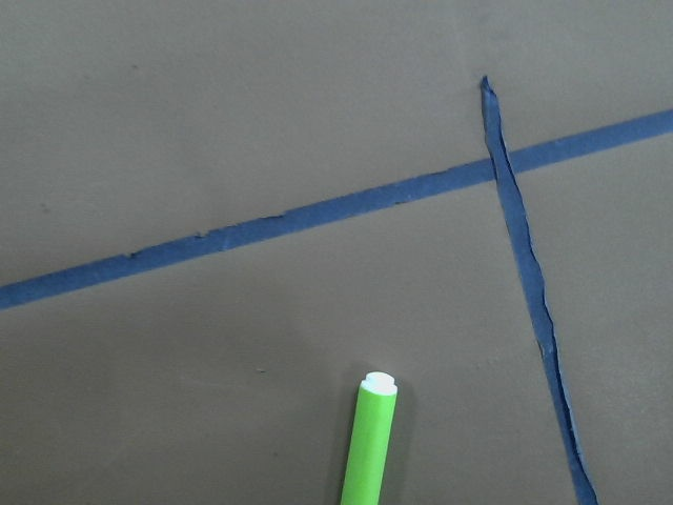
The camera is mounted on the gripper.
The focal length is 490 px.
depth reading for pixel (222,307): 0.214 meters
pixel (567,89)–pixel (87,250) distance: 0.222 meters
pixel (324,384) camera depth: 0.215 meters
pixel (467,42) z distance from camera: 0.215 meters
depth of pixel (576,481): 0.218 meters
